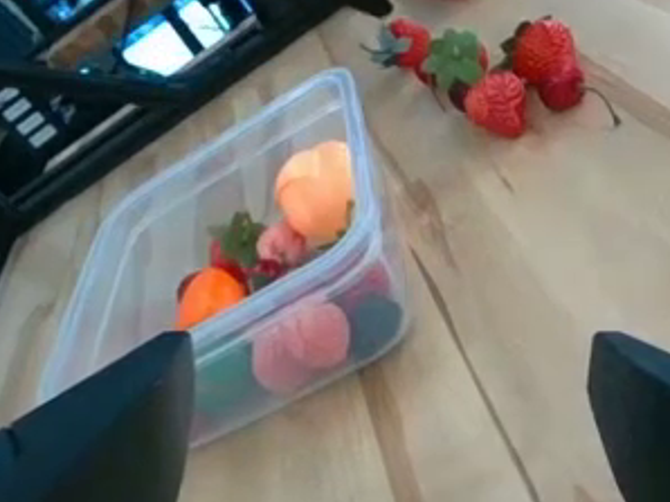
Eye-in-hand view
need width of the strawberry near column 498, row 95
My estimate is 2.9 centimetres.
